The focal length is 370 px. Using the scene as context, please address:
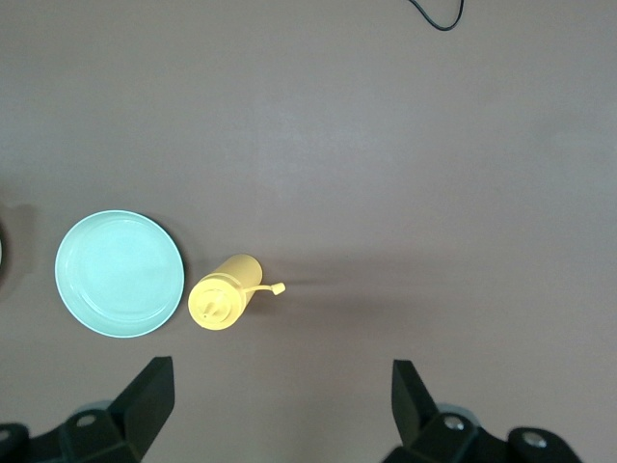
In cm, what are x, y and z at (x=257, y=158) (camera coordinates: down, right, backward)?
(-11.3, -8.0, -56.6)

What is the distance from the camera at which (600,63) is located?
542mm

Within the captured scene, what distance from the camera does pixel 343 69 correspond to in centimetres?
55.0

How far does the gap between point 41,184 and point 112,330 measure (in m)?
0.252

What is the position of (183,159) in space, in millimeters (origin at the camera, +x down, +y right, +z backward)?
(-112, -194, -568)

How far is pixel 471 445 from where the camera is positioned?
0.097 metres

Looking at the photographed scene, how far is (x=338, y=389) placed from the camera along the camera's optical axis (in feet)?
1.974

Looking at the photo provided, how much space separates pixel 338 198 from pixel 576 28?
0.423 m

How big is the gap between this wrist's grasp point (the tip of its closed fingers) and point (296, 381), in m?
0.474

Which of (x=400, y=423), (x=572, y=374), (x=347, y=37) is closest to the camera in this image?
(x=400, y=423)

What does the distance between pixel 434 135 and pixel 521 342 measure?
35.5cm

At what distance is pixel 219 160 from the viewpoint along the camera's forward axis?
56.7 cm

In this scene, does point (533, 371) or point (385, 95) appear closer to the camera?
point (385, 95)

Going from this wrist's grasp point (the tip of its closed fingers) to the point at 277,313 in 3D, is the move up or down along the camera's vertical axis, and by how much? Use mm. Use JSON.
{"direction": "down", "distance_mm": 67}

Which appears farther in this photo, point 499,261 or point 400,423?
point 499,261

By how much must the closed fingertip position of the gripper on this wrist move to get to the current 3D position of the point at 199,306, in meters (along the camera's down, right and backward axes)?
(0.022, -0.115, -0.254)

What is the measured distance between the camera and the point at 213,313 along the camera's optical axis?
1.362 feet

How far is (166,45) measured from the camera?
55.1 centimetres

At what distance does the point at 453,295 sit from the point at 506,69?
0.347m

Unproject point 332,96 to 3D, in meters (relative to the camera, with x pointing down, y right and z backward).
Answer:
(-0.203, 0.032, -0.554)

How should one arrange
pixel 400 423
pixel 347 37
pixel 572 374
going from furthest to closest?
pixel 572 374, pixel 347 37, pixel 400 423

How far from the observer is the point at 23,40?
55.4cm

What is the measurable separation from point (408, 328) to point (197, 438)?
39.4 centimetres

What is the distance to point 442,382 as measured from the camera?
0.597 meters

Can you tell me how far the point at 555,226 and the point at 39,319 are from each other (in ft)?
2.731

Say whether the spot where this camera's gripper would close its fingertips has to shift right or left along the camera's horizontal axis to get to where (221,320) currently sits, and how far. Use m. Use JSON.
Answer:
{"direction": "left", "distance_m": 0.090}

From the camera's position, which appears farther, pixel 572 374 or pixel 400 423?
pixel 572 374
